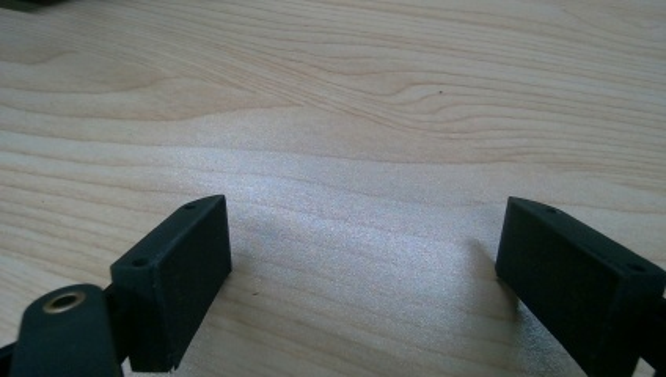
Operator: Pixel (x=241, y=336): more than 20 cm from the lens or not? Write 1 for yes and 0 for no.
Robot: 0
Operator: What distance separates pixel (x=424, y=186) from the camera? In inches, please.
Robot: 5.7 in
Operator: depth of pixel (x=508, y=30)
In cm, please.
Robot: 19.5 cm
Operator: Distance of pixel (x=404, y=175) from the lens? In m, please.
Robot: 0.147 m
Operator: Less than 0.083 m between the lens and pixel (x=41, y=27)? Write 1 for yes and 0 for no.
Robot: 0
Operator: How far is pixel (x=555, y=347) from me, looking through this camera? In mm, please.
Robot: 114 mm
